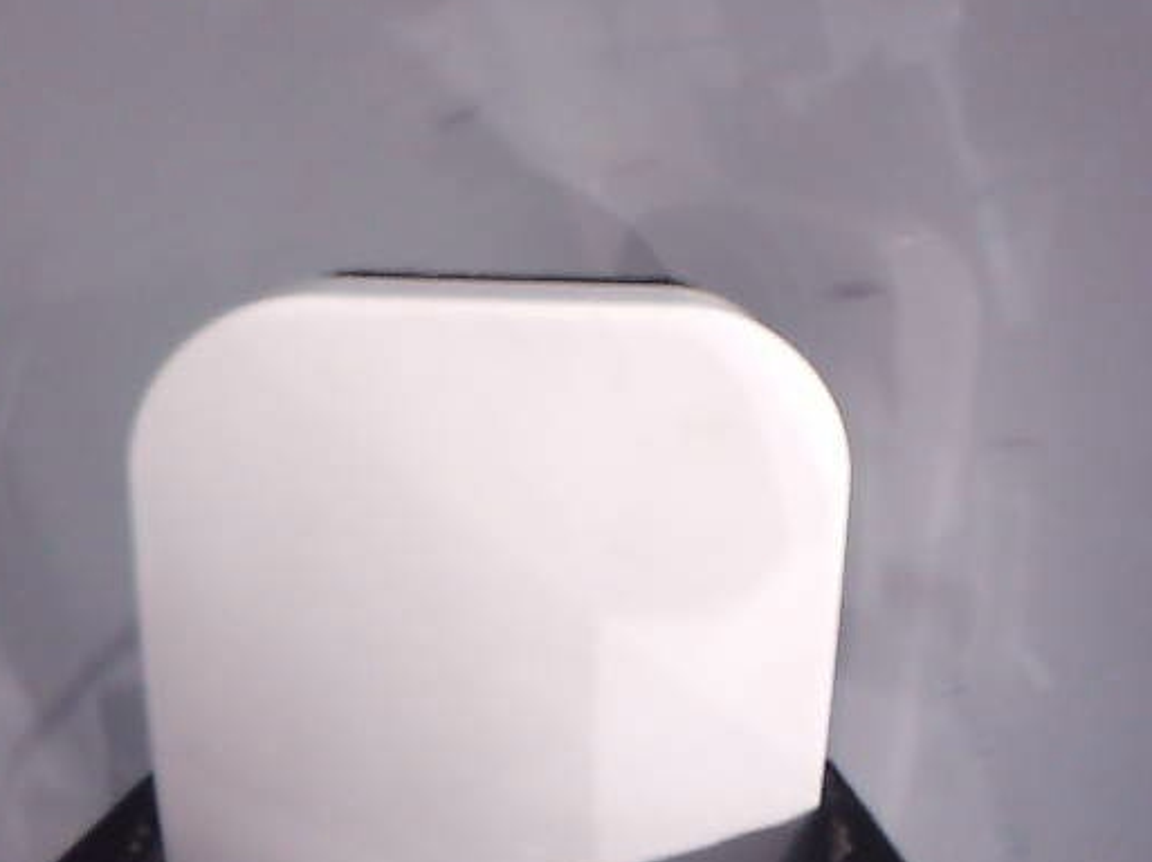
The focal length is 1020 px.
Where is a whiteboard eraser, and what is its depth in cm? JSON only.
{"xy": [495, 616], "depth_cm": 9.0}
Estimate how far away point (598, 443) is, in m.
0.088
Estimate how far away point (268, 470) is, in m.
0.086
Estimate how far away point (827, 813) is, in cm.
9.2
